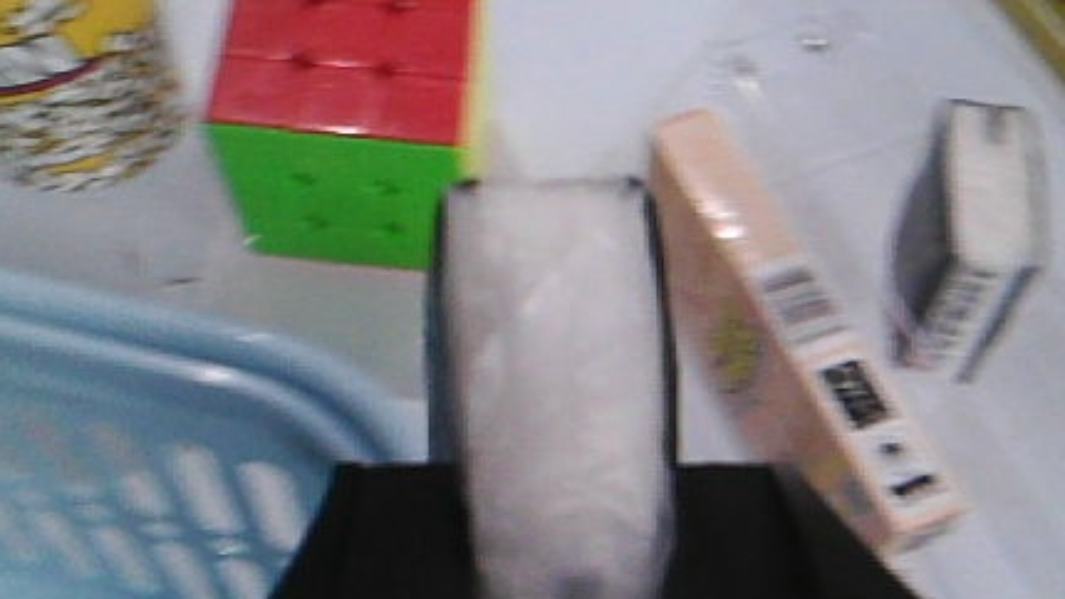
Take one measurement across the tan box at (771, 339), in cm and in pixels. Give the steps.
True size ~ 15.0 cm
Endpoints: (652, 148), (903, 548)
Size in pixels = sqrt((903 - 652)**2 + (548 - 148)**2) = 472 px
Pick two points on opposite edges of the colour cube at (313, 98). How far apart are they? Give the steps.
True size ~ 9.0 cm
Endpoints: (213, 88), (482, 116)
Size in pixels = sqrt((482 - 213)**2 + (116 - 88)**2) = 270 px
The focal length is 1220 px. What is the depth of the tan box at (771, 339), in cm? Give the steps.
Distance from the camera = focal length * true size / size in pixels = 1220 * 15.0 / 472 = 38.8 cm
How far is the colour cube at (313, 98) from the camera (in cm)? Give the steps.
Distance from the camera = focal length * true size / size in pixels = 1220 * 9.0 / 270 = 40.7 cm
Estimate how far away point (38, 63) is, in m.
0.411
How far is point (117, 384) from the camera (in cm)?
26.3
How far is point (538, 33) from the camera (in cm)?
54.5
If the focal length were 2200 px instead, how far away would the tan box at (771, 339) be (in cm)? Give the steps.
Distance from the camera = focal length * true size / size in pixels = 2200 * 15.0 / 472 = 69.9 cm
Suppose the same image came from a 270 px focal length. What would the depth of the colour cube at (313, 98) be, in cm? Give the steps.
Distance from the camera = focal length * true size / size in pixels = 270 * 9.0 / 270 = 9.0 cm
